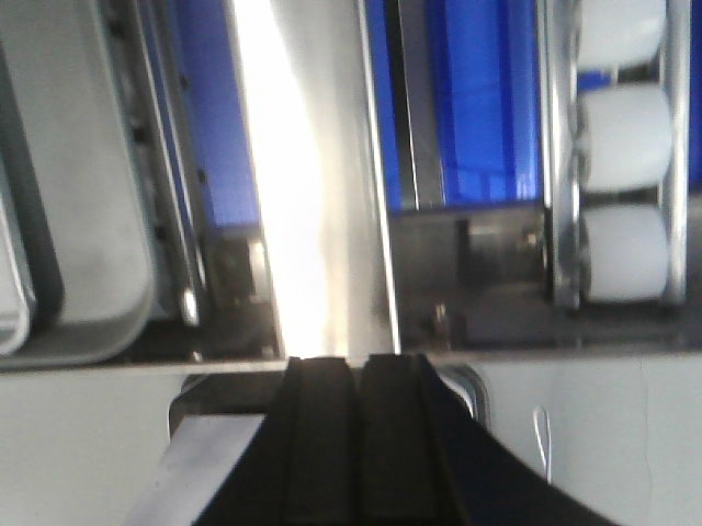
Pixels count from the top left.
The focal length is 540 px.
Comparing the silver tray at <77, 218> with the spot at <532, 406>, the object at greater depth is the spot at <532, 406>.
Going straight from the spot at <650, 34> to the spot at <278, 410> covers 17.5 centimetres.
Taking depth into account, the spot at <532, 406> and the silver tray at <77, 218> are 84.2 centimetres apart.
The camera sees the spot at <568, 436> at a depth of 90.3 centimetres.
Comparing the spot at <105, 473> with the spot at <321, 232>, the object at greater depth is the spot at <105, 473>.
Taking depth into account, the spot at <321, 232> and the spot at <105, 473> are 101.6 centimetres apart.
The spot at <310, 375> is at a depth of 10.7 centimetres.
